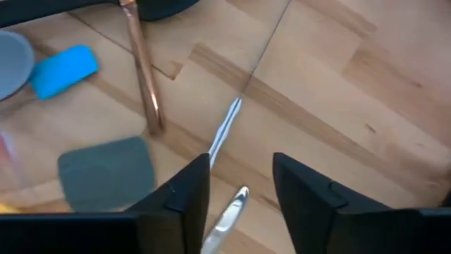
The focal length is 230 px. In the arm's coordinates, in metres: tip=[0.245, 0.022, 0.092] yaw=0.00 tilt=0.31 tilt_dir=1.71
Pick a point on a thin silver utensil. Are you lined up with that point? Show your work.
Thin silver utensil: at (224, 134)
Where the gripper would land: (240, 140)
Offset right in the picture ≈ -0.015 m
Offset up in the picture ≈ 0.005 m
Picture right, in the arm's axes = (cos(yaw), sin(yaw)) = (cos(0.00), sin(0.00)) = (1.000, 0.000)
Picture up, in the arm's axes = (-sin(yaw), cos(yaw)) = (0.000, 1.000)
Move = offset right × picture right + offset up × picture up = -0.015 × (1.000, 0.000) + 0.005 × (0.000, 1.000) = (-0.015, 0.005) m
Goal = tip + move = (0.245, 0.022) + (-0.015, 0.005) = (0.230, 0.027) m
Length of the move = √((-0.015)² + 0.005²) = 0.016 m
Lined up (within 0.02 m)? 0.016 < 0.02, so yes
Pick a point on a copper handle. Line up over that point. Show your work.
Copper handle: at (141, 77)
Where the gripper would land: (240, 140)
Offset right in the picture ≈ -0.091 m
Offset up in the picture ≈ 0.057 m
Picture right, in the arm's axes = (cos(yaw), sin(yaw)) = (cos(0.00), sin(0.00)) = (1.000, 0.000)
Picture up, in the arm's axes = (-sin(yaw), cos(yaw)) = (0.000, 1.000)
Move = offset right × picture right + offset up × picture up = -0.091 × (1.000, 0.000) + 0.057 × (0.000, 1.000) = (-0.091, 0.057) m
Goal = tip + move = (0.245, 0.022) + (-0.091, 0.057) = (0.154, 0.079) m
Length of the move = √((-0.091)² + 0.057²) = 0.107 m
Lined up before moving (within 0.02 m)? 0.107 ≥ 0.02, so no
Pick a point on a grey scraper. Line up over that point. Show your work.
Grey scraper: at (106, 173)
Where the gripper would land: (240, 140)
Offset right in the picture ≈ -0.122 m
Offset up in the picture ≈ -0.029 m
Picture right, in the arm's axes = (cos(yaw), sin(yaw)) = (cos(0.00), sin(0.00)) = (1.000, 0.000)
Picture up, in the arm's axes = (-sin(yaw), cos(yaw)) = (0.000, 1.000)
Move = offset right × picture right + offset up × picture up = -0.122 × (1.000, 0.000) + (-0.029) × (0.000, 1.000) = (-0.122, -0.029) m
Goal = tip + move = (0.245, 0.022) + (-0.122, -0.029) = (0.123, -0.007) m
Length of the move = √((-0.122)² + (-0.029)²) = 0.125 m
Lined up before moving (within 0.02 m)? 0.125 ≥ 0.02, so no
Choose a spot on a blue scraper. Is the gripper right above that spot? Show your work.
Blue scraper: at (63, 70)
Where the gripper would land: (240, 140)
Offset right in the picture ≈ -0.161 m
Offset up in the picture ≈ 0.064 m
Picture right, in the arm's axes = (cos(yaw), sin(yaw)) = (cos(0.00), sin(0.00)) = (1.000, 0.000)
Picture up, in the arm's axes = (-sin(yaw), cos(yaw)) = (0.000, 1.000)
Move = offset right × picture right + offset up × picture up = -0.161 × (1.000, 0.000) + 0.064 × (0.000, 1.000) = (-0.161, 0.064) m
Goal = tip + move = (0.245, 0.022) + (-0.161, 0.064) = (0.084, 0.086) m
Length of the move = √((-0.161)² + 0.064²) = 0.173 m
Lined up (within 0.02 m)? 0.173 ≥ 0.02, so no
